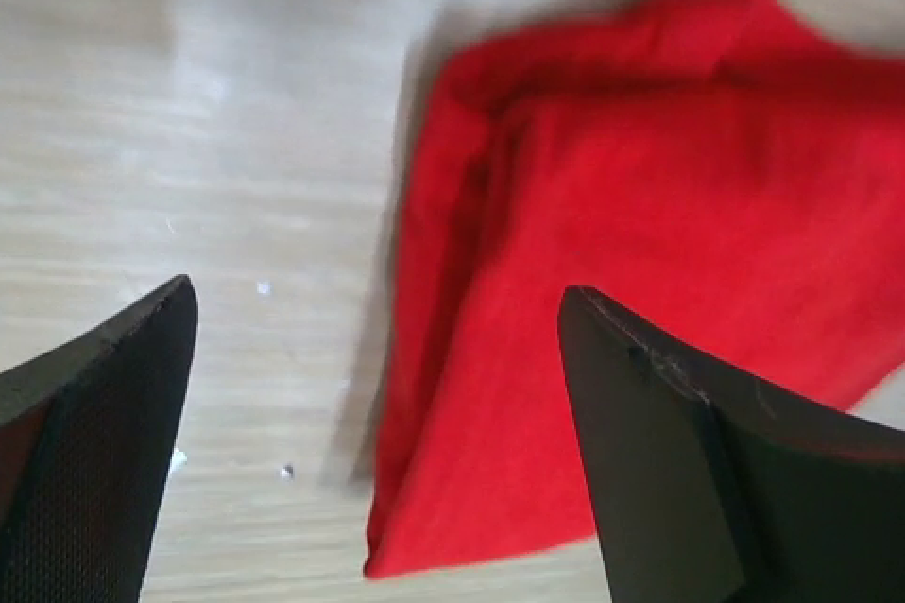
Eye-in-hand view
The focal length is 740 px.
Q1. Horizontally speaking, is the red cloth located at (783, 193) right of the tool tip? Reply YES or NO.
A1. YES

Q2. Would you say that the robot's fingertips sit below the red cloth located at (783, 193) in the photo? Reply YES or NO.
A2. YES

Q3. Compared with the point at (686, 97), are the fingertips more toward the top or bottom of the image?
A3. bottom

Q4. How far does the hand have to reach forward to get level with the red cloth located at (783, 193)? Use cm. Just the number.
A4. 5.5

